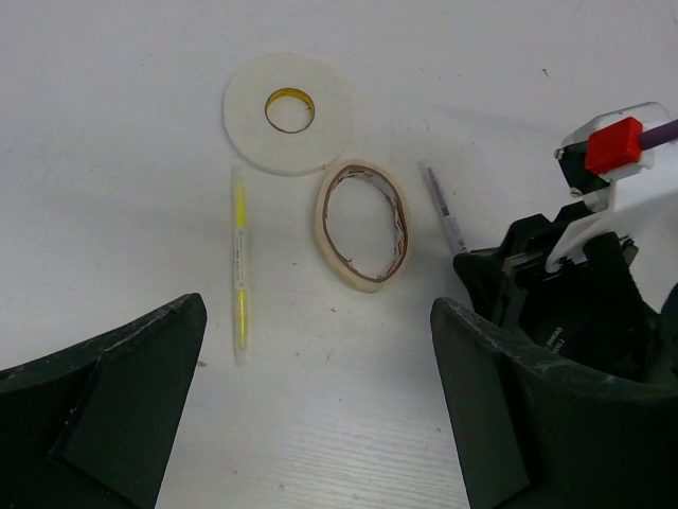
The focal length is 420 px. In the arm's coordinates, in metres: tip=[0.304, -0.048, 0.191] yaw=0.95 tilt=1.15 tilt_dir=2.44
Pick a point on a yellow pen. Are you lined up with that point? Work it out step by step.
Yellow pen: pixel (239, 266)
Spot straight below the gripper: (286, 337)
Gap right in the image ≈ -0.037 m
Gap up in the image ≈ 0.052 m
Image right, in the arm's axes = (cos(yaw), sin(yaw)) = (cos(0.95), sin(0.95)) = (0.582, 0.813)
Image up, in the arm's axes = (-sin(yaw), cos(yaw)) = (-0.813, 0.582)
Move = gap right · image right + gap up · image up = -0.037 · (0.582, 0.813) + 0.052 · (-0.813, 0.582) = (-0.064, 0.000) m
Target = tip + move = (0.304, -0.048) + (-0.064, 0.000) = (0.240, -0.048) m
Length of the move = √((-0.064)² + 0.000²) = 0.064 m
Lined up (within 0.02 m)? 0.064 ≥ 0.02, so no
